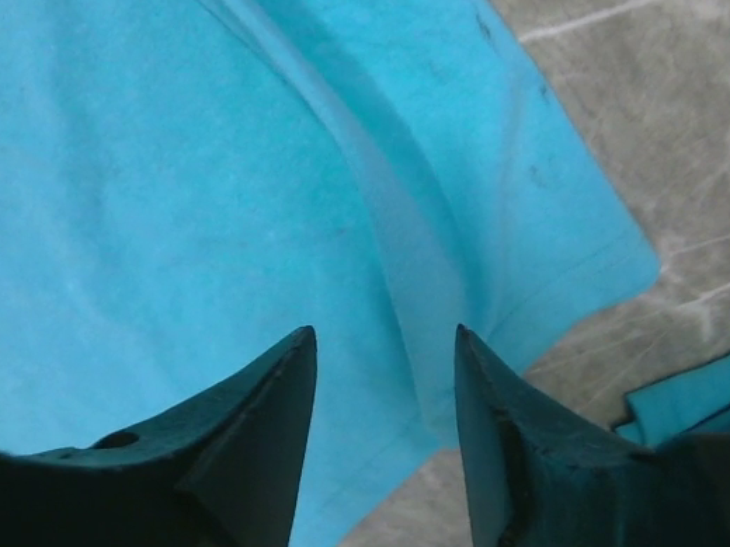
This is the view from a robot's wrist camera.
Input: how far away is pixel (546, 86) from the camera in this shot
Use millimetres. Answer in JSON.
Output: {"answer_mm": 178}
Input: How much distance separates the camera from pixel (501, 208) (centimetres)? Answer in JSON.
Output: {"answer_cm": 18.5}
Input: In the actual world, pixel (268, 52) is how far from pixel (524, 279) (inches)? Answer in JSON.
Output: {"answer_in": 4.5}
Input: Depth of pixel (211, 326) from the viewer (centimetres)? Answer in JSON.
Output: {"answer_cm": 19.7}
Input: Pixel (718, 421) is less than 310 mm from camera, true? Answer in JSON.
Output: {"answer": true}
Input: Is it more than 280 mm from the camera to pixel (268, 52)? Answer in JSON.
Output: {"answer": false}
